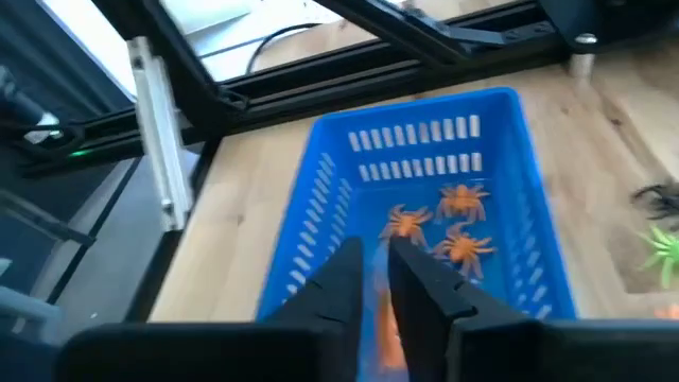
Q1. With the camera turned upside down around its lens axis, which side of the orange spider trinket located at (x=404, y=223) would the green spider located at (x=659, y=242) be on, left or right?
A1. left

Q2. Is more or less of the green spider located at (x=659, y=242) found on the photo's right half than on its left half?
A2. more

